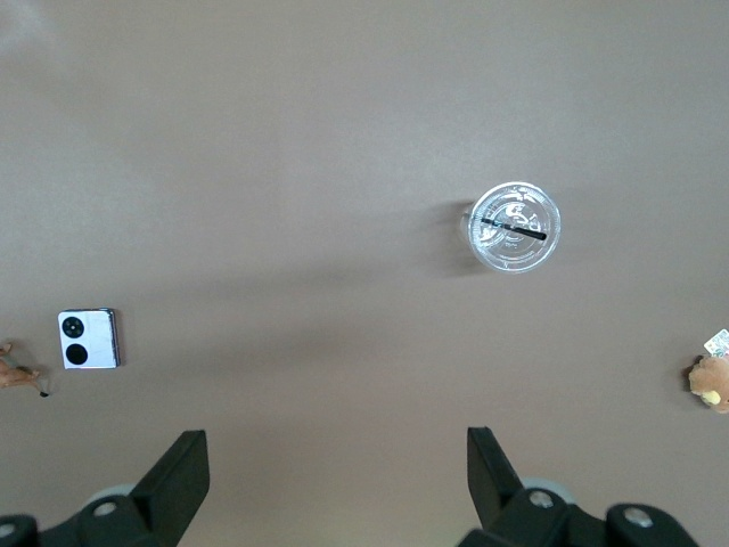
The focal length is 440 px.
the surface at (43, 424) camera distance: 0.664 meters.
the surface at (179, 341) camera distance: 0.640 meters.
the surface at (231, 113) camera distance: 0.590 meters.
